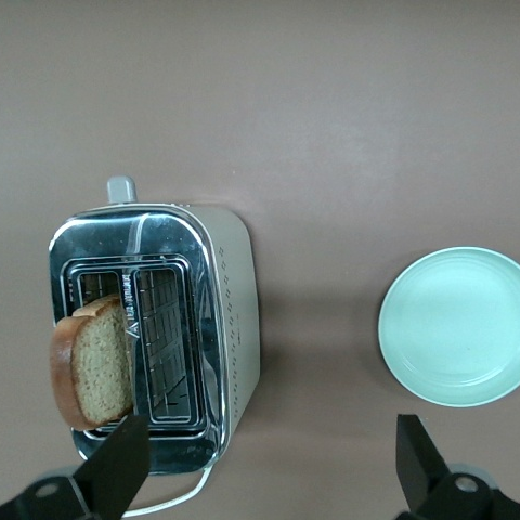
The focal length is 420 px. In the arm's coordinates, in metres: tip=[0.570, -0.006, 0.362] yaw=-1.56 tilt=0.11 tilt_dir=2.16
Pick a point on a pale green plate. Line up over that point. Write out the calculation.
Pale green plate: at (464, 324)
Going straight down, the gripper lands at: (321, 270)
Error right in the image ≈ 0.176 m
Error up in the image ≈ -0.067 m
Image right, in the arm's axes = (cos(yaw), sin(yaw)) = (cos(-1.56), sin(-1.56)) = (0.011, -1.000)
Image up, in the arm's axes = (-sin(yaw), cos(yaw)) = (1.000, 0.011)
Move = error right * image right + error up * image up = 0.176 * (0.011, -1.000) + (-0.067) * (1.000, 0.011) = (-0.065, -0.177) m
Goal = tip + move = (0.570, -0.006) + (-0.065, -0.177) = (0.505, -0.183) m
Distance to move = sqrt((-0.065)^2 + (-0.177)^2) = 0.189 m
Lined up before the move (within 0.02 m)? 0.189 >= 0.02, so no
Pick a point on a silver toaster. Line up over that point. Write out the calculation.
Silver toaster: at (228, 324)
Going straight down, the gripper lands at: (321, 270)
Error right in the image ≈ -0.076 m
Error up in the image ≈ -0.022 m
Image right, in the arm's axes = (cos(yaw), sin(yaw)) = (cos(-1.56), sin(-1.56)) = (0.011, -1.000)
Image up, in the arm's axes = (-sin(yaw), cos(yaw)) = (1.000, 0.011)
Move = error right * image right + error up * image up = -0.076 * (0.011, -1.000) + (-0.022) * (1.000, 0.011) = (-0.023, 0.076) m
Goal = tip + move = (0.570, -0.006) + (-0.023, 0.076) = (0.547, 0.070) m
Distance to move = sqrt((-0.023)^2 + 0.076^2) = 0.079 m
Lined up before the move (within 0.02 m)? 0.079 >= 0.02, so no
